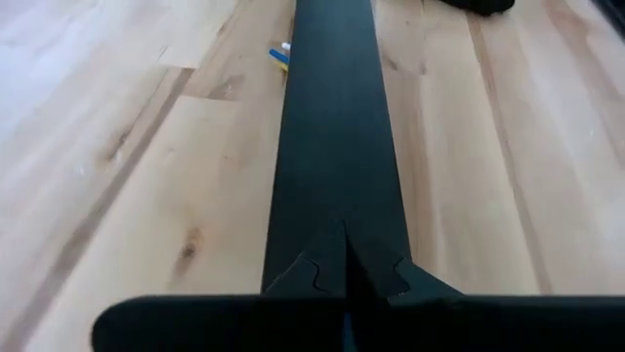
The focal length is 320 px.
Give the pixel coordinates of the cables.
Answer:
[280,56]

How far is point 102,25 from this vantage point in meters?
0.274

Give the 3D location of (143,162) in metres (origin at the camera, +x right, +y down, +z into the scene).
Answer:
(-0.103, -0.010, 0.188)

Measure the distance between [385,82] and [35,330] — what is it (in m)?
0.246

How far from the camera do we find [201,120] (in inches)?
8.28

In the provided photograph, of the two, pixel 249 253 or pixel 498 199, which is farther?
pixel 498 199

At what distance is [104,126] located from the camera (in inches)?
8.03

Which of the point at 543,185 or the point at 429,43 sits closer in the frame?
the point at 543,185

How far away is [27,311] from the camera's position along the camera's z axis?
0.138 m

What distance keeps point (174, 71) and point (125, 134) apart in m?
0.068

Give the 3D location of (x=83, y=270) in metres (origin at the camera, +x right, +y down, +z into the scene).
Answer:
(-0.110, 0.043, 0.149)

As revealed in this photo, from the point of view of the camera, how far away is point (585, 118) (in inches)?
8.83

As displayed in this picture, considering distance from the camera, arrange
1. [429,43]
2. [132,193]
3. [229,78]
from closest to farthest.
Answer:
[132,193] → [229,78] → [429,43]

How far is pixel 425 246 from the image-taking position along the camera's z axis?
163mm

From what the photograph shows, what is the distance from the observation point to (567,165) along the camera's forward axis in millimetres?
198

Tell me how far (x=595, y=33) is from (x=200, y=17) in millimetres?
369

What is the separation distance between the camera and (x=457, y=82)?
244 millimetres

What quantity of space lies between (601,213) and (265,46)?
258 mm
